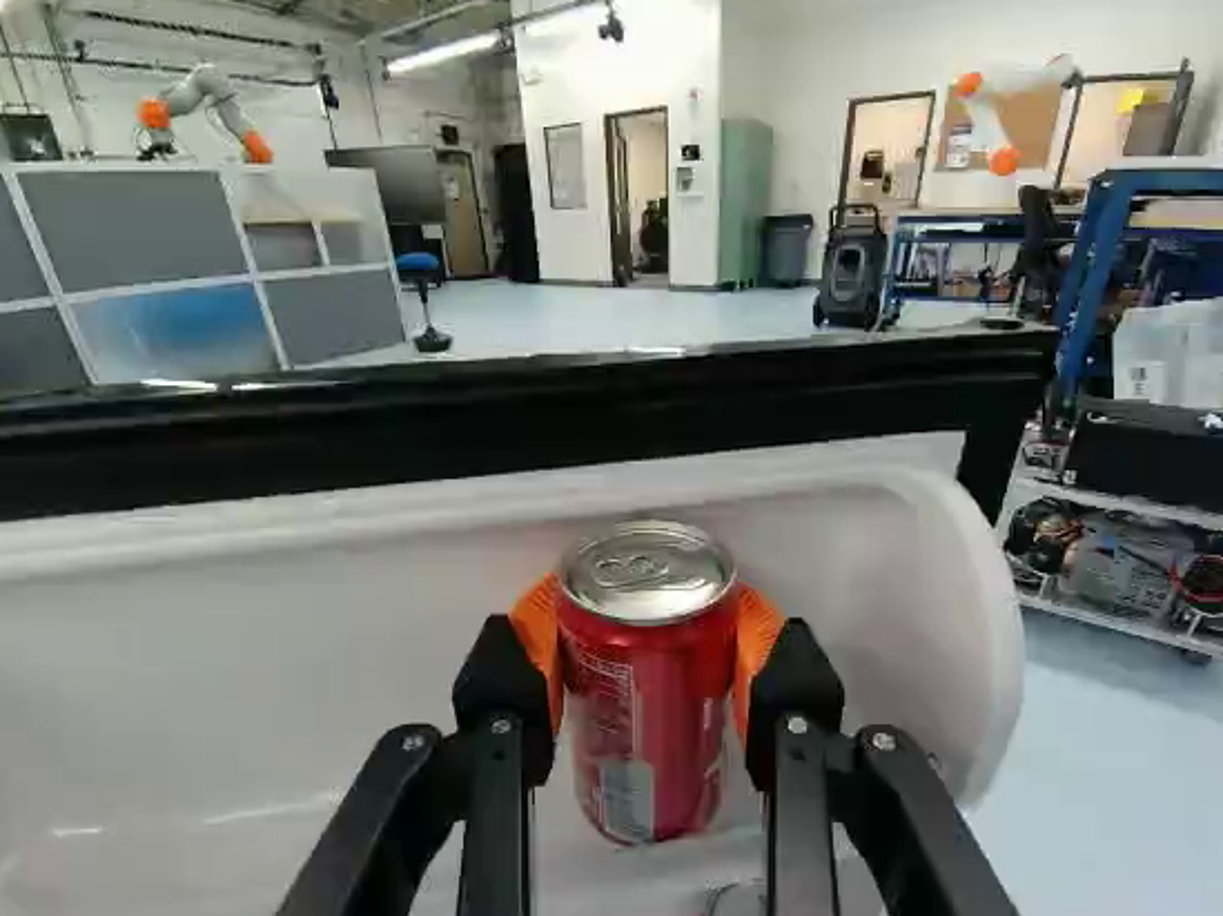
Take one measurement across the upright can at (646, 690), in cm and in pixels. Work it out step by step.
True size ≈ 10.4 cm
Endpoints: (646, 522), (646, 841)
Size in the image = 841 - 522 = 319 px
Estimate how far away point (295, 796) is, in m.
0.209
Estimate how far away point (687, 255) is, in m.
7.050
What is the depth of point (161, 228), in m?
2.593
